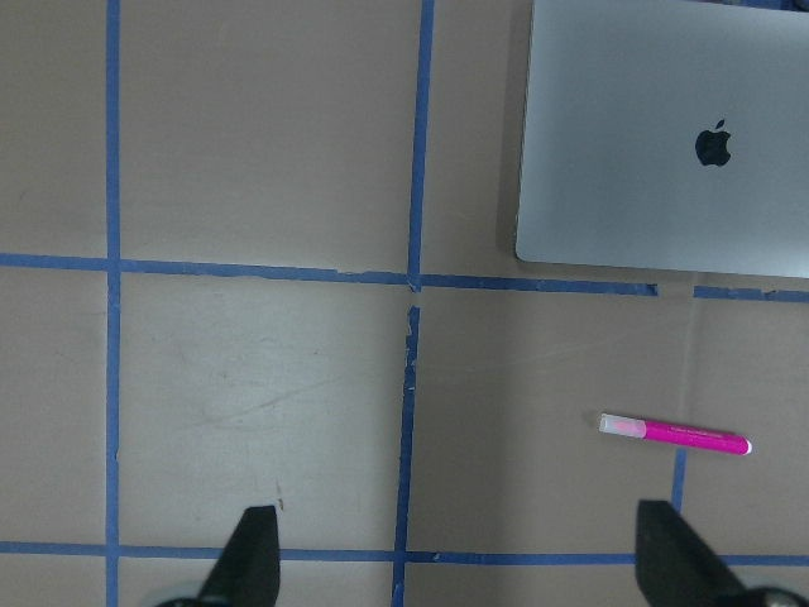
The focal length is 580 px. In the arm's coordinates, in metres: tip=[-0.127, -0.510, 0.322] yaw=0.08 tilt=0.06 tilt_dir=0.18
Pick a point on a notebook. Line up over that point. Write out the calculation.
Notebook: at (669, 138)
Going straight down, the gripper lands at: (400, 336)
Gap right in the image ≈ 0.218 m
Gap up in the image ≈ 0.157 m
Image right, in the arm's axes = (cos(yaw), sin(yaw)) = (cos(0.08), sin(0.08)) = (0.997, 0.080)
Image up, in the arm's axes = (-sin(yaw), cos(yaw)) = (-0.080, 0.997)
Move = gap right * image right + gap up * image up = 0.218 * (0.997, 0.080) + 0.157 * (-0.080, 0.997) = (0.205, 0.174) m
Target = tip + move = (-0.127, -0.510) + (0.205, 0.174) = (0.078, -0.336) m
Distance to move = sqrt(0.205^2 + 0.174^2) = 0.269 m
Lined up already (within 0.02 m)? 0.269 >= 0.02, so no
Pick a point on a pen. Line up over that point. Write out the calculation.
Pen: at (675, 434)
Going straight down, the gripper lands at: (400, 336)
Gap right in the image ≈ 0.233 m
Gap up in the image ≈ -0.089 m
Image right, in the arm's axes = (cos(yaw), sin(yaw)) = (cos(0.08), sin(0.08)) = (0.997, 0.080)
Image up, in the arm's axes = (-sin(yaw), cos(yaw)) = (-0.080, 0.997)
Move = gap right * image right + gap up * image up = 0.233 * (0.997, 0.080) + (-0.089) * (-0.080, 0.997) = (0.239, -0.070) m
Target = tip + move = (-0.127, -0.510) + (0.239, -0.070) = (0.112, -0.580) m
Distance to move = sqrt(0.239^2 + (-0.070)^2) = 0.249 m
Lined up already (within 0.02 m)? 0.249 >= 0.02, so no
